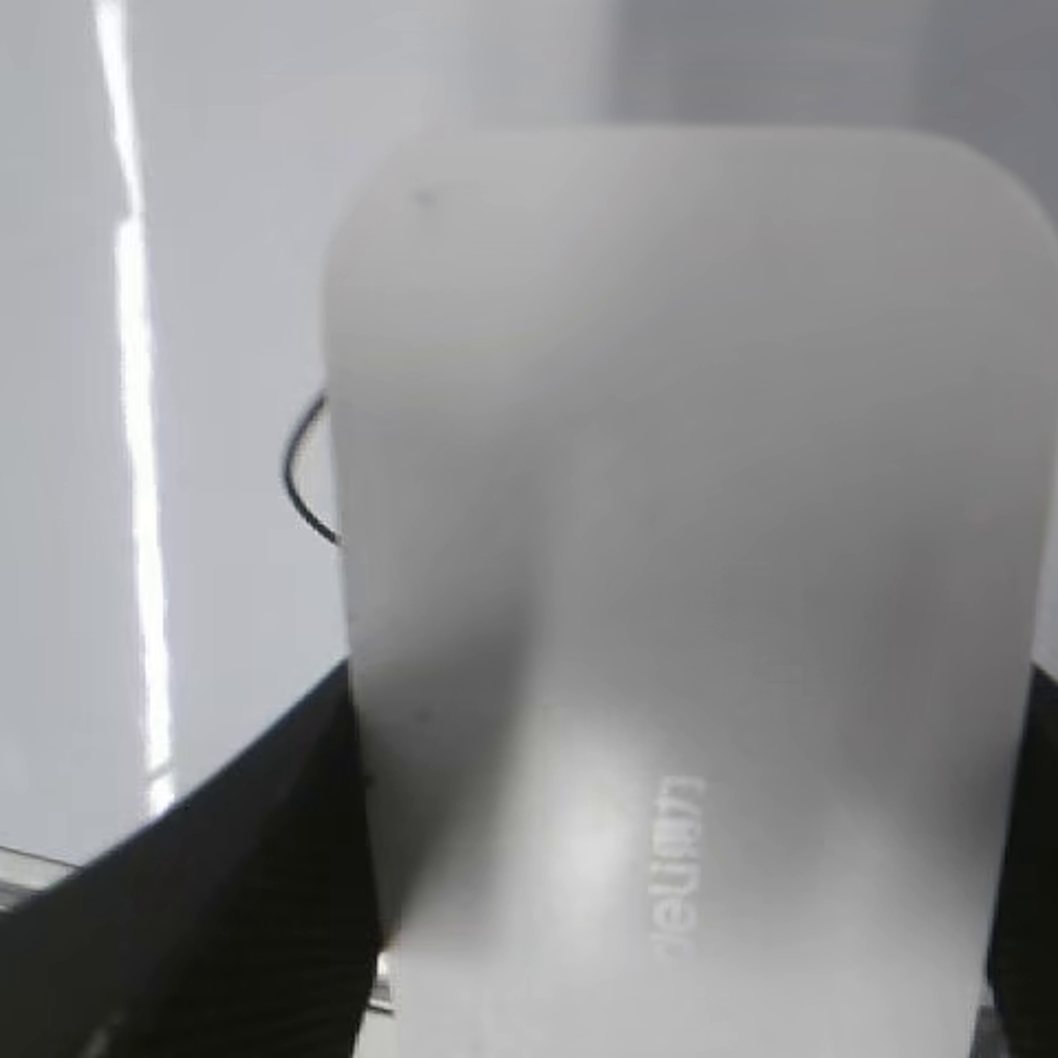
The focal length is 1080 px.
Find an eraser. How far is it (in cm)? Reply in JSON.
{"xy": [693, 397], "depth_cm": 9.0}
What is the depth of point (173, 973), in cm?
6.5
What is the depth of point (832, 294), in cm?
8.7
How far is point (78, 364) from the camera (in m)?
0.226
